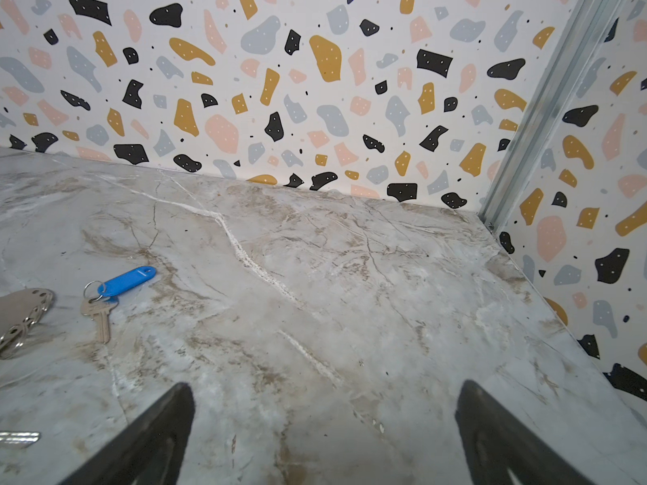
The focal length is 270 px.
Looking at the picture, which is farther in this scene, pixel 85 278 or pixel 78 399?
pixel 85 278

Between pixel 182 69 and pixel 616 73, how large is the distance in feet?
1.93

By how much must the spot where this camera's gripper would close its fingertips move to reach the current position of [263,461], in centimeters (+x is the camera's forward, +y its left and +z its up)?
(7.3, 3.6, -7.6)

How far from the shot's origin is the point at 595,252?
0.33 meters

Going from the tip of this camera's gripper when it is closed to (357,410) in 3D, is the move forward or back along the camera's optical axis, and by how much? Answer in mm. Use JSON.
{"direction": "forward", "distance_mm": 103}

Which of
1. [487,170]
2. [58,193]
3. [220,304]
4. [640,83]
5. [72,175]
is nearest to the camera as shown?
[220,304]

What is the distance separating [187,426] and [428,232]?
38.4 cm

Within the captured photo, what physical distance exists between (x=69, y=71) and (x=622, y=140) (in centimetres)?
77.3

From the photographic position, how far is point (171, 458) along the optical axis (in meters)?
0.08

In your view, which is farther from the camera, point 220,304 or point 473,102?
point 473,102

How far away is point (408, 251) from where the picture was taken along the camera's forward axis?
36.2 cm

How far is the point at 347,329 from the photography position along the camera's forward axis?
25.2 cm

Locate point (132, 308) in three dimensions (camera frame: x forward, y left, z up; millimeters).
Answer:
(242, 169, -55)

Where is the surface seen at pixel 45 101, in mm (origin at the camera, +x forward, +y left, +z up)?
(454, 463, 221)

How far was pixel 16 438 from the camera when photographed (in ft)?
0.53

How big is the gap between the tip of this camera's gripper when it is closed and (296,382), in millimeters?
126

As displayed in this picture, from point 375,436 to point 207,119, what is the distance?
1.578 feet

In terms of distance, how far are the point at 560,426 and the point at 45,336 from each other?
40.1 centimetres

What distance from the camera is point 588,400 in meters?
0.23

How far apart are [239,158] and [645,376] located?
58.6cm

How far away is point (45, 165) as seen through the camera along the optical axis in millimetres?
424

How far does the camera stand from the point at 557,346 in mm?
266

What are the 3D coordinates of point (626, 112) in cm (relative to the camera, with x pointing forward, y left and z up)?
(31.4, -35.4, 14.2)

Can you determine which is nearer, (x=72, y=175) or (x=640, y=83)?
(x=640, y=83)

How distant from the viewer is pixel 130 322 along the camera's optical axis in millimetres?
232

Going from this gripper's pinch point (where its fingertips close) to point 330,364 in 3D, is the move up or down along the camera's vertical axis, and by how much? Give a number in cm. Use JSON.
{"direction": "down", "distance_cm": 4.4}

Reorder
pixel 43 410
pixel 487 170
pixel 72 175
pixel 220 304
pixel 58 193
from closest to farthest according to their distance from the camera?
pixel 43 410 < pixel 220 304 < pixel 58 193 < pixel 72 175 < pixel 487 170
